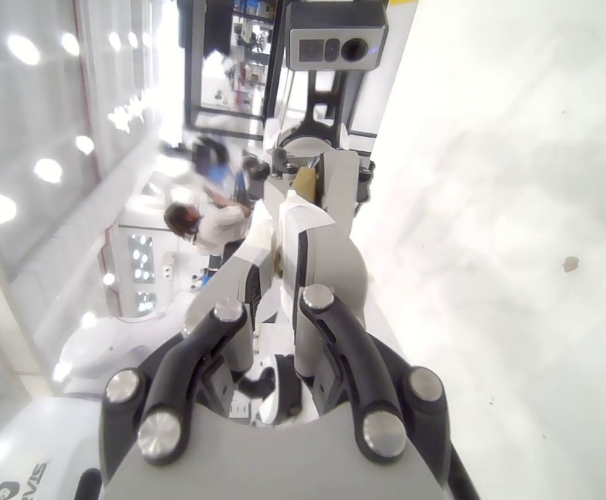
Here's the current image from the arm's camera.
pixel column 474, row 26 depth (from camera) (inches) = 14.0
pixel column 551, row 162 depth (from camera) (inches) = 10.6
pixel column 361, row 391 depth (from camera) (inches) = 2.7
